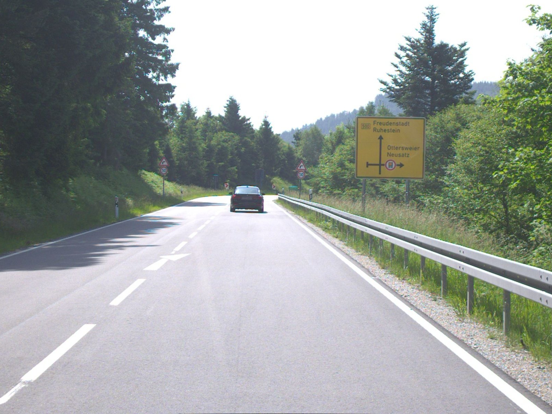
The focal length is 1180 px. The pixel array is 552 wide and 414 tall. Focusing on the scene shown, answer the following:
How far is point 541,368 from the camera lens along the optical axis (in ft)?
32.9

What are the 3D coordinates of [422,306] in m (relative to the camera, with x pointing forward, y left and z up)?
(14.68, -1.82, -1.23)

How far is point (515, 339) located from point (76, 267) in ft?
36.8

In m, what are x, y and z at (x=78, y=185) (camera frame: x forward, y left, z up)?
(55.23, 9.23, 1.02)

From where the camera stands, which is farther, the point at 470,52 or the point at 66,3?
the point at 470,52

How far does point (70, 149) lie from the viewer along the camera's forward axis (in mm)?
49630

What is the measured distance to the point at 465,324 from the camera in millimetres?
13021

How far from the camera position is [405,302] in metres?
15.2

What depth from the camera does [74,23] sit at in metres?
44.3

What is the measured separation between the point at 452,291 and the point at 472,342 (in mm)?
4552

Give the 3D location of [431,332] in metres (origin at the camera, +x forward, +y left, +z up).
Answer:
(12.11, -1.58, -1.28)

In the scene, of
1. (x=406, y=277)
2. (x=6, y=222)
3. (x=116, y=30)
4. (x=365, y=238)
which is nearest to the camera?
(x=406, y=277)

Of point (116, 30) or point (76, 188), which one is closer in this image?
point (116, 30)

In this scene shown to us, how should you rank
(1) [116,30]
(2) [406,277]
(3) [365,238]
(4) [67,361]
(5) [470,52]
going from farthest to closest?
(5) [470,52], (1) [116,30], (3) [365,238], (2) [406,277], (4) [67,361]

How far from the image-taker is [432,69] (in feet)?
238

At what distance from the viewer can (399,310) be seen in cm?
1418

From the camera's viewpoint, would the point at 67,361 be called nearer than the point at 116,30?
Yes

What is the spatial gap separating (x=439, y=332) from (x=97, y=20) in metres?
36.3

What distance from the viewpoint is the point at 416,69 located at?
73918 mm

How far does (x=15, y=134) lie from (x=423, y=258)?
34.0 meters

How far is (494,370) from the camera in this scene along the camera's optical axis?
9.71 m

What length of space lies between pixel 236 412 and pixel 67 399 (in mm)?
1290

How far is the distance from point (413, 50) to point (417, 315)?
6104 centimetres
